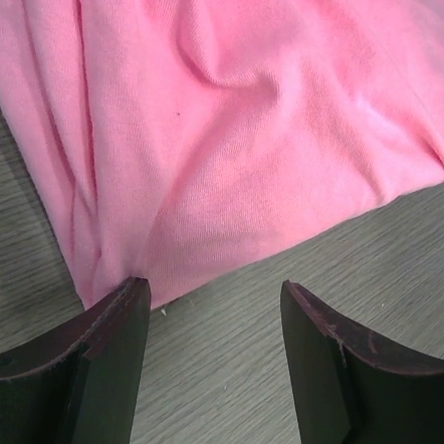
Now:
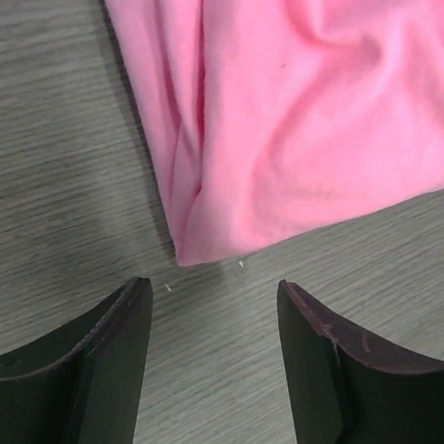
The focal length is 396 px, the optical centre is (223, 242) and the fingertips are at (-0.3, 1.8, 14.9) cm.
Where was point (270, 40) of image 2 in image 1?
[164, 87]
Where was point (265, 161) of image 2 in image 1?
[169, 212]
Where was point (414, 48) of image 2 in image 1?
[312, 86]
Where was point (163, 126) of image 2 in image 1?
[55, 181]
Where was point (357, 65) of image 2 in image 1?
[256, 106]
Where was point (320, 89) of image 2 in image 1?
[220, 133]
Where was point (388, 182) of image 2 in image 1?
[301, 218]
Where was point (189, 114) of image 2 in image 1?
[81, 170]
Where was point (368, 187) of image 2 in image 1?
[281, 225]
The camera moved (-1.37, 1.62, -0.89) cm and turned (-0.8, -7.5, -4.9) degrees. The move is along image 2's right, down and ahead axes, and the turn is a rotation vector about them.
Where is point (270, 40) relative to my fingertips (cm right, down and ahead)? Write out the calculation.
In image 1: (164, 87)
Lens distortion: small
Without the rotation = (164, 87) rotated by (0.8, 7.5, 4.9) degrees = (230, 80)
Shift in x = 230 − 270 = -40 px
Pixels from centre = 230 − 223 = 7 px
Depth = (focal length × move right − pixels from centre × move ahead) ÷ shift = (396 × (-1.37) − 7 × (-0.89)) ÷ (-40) = (-542.52 − (-6.23)) ÷ (-40) = -536.29 ÷ (-40) = 13.4 cm
Right of the camera = (x − centre x) × depth ÷ focal length = (270 − 223) × 13.4 ÷ 396 = 1.6 cm
Down from the camera = (y − centre y) × depth ÷ focal length = (40 − 242) × 13.4 ÷ 396 = -6.8 cm
Offset = (right, down, depth) − fingertips = (1.6, -6.8, 13.4) − (-0.3, 1.8, 14.9) = (1.9, -8.6, -1.5) cm
Between the fingers? no
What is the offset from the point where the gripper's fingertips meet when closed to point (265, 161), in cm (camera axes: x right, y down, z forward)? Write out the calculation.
In image 1: (169, 212)
Lens distortion: small
Without the rotation = (169, 212) rotated by (0.8, 7.5, 4.9) degrees = (224, 204)
Shift in y = 204 − 161 = 43 px
Pixels from centre = 204 − 242 = -38 px
Depth = (focal length × move down − pixels from centre × move ahead) ÷ shift = (396 × 1.62 − (-38) × (-0.89)) ÷ 43 = (641.52 − 33.82) ÷ 43 = 607.7 ÷ 43 = 14.1 cm
Right of the camera = (x − centre x) × depth ÷ focal length = (265 − 223) × 14.1 ÷ 396 = 1.5 cm
Down from the camera = (y − centre y) × depth ÷ focal length = (161 − 242) × 14.1 ÷ 396 = -2.9 cm
Offset = (right, down, depth) − fingertips = (1.5, -2.9, 14.1) − (-0.3, 1.8, 14.9) = (1.8, -4.7, -0.8) cm
Between the fingers? no
